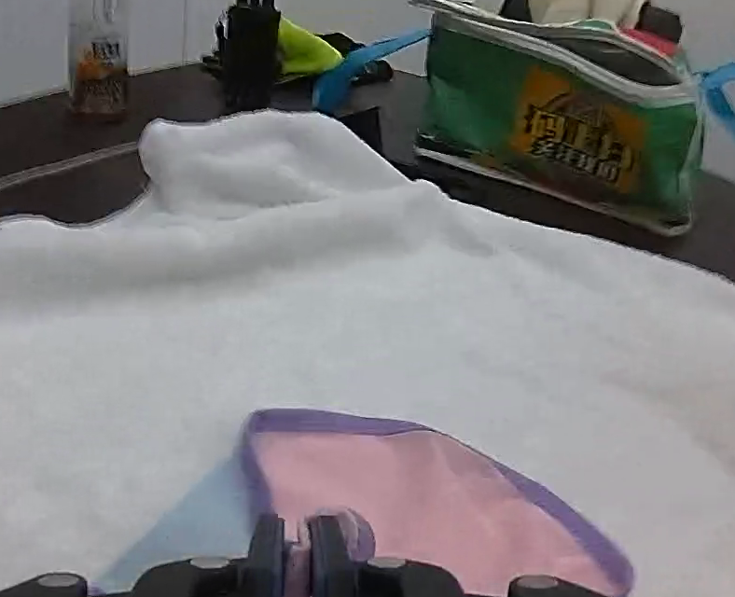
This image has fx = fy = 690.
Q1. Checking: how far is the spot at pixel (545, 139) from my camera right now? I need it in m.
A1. It's roughly 0.615 metres from the lens.

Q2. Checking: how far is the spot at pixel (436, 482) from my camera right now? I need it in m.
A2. It's roughly 0.267 metres from the lens.

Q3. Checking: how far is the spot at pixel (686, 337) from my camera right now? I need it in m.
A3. It's roughly 0.417 metres from the lens.

